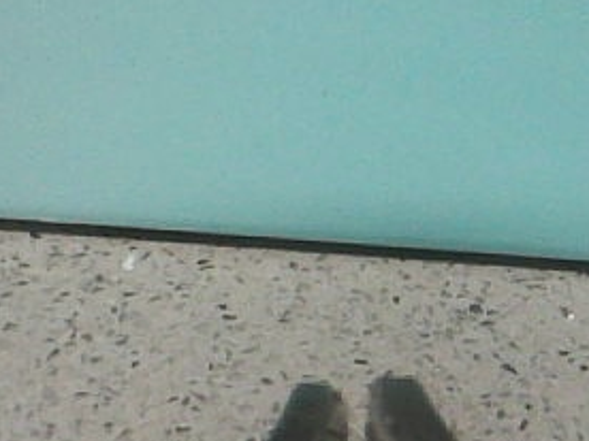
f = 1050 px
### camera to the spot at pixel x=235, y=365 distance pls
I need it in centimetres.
19.2 cm

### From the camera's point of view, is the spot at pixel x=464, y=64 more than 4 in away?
yep

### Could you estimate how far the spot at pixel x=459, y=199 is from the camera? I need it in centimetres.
20.4 cm

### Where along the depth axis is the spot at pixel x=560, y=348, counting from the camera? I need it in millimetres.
199 mm

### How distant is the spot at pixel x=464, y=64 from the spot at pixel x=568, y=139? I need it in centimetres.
2.6 cm

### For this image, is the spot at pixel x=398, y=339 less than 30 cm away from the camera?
yep

